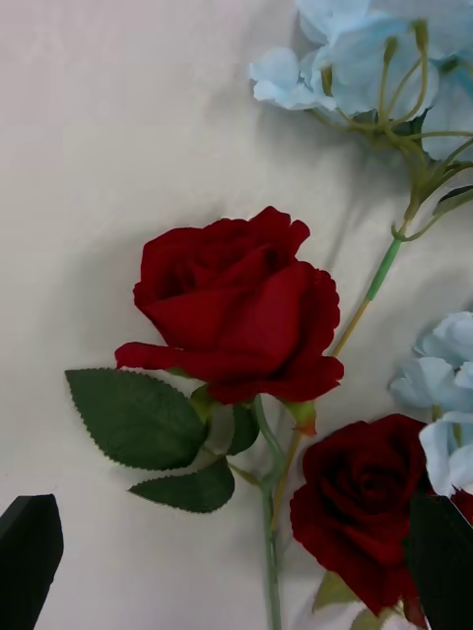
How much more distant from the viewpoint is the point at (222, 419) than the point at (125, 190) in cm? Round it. 3cm.
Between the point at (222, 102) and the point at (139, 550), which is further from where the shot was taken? The point at (139, 550).
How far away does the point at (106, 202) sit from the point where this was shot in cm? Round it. 17cm.
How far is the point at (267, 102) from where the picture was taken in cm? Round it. 17cm.
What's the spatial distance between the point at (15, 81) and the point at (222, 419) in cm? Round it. 18cm.
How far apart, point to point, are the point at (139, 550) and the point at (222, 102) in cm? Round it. 24cm.
